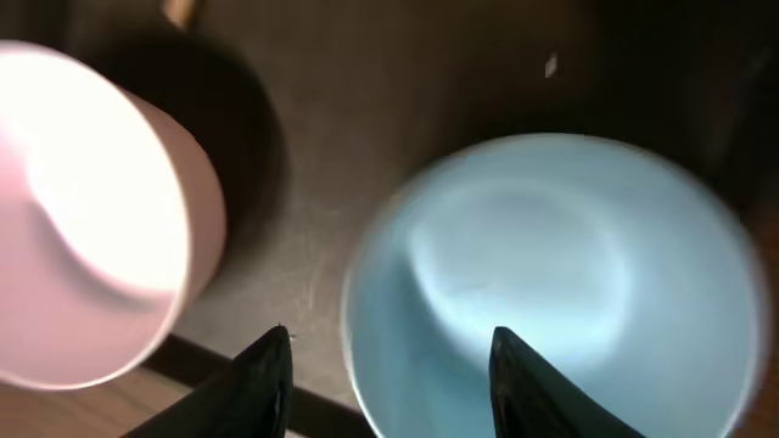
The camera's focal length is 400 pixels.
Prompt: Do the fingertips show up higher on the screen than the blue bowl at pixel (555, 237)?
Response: No.

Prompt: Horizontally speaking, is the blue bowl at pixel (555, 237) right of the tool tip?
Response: Yes

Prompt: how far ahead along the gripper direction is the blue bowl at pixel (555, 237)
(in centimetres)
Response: Approximately 7.3 cm.

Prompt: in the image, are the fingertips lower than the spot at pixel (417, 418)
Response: No.

